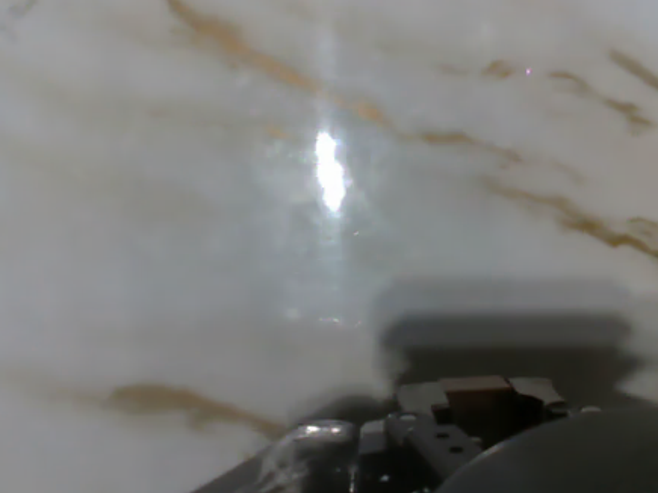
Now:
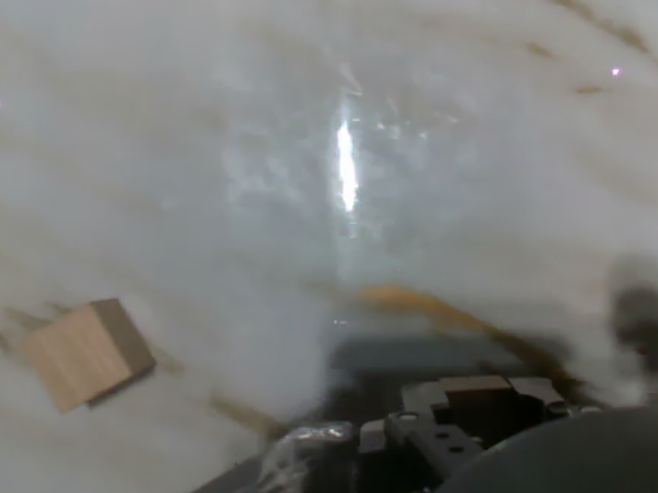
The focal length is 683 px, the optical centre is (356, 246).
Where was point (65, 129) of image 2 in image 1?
out of view
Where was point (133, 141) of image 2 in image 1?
out of view
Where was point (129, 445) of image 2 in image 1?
out of view
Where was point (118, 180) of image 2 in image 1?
out of view
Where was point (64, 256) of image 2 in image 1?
out of view
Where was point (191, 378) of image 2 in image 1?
out of view
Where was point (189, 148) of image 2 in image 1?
out of view
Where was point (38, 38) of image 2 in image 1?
out of view
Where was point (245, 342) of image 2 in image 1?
out of view
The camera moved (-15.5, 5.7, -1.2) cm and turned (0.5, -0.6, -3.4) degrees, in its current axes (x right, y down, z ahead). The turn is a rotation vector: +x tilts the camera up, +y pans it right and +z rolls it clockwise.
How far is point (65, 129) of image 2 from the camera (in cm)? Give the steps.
Match in image 1: out of view, so can't triangulate
Estimated depth ≈ 27.9 cm
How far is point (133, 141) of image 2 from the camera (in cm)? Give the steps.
Match in image 1: out of view, so can't triangulate
Estimated depth ≈ 27.8 cm
